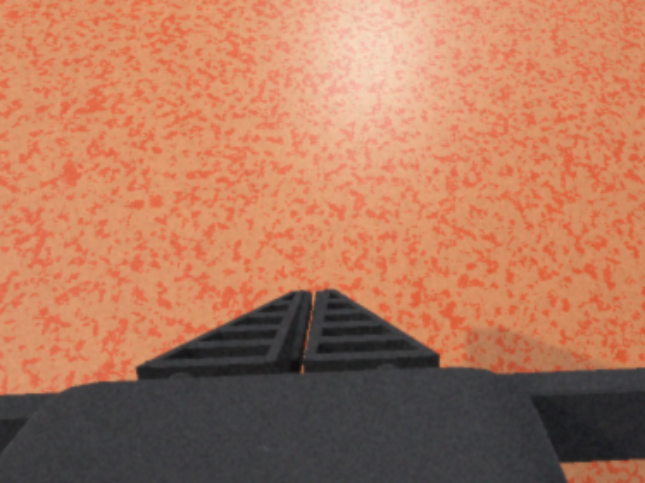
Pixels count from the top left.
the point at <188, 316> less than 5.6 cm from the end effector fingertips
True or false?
false

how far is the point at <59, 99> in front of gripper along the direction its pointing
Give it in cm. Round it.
Something like 13 cm.

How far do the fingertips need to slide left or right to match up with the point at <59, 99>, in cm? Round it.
For the point at <59, 99>: 13 cm to the left.

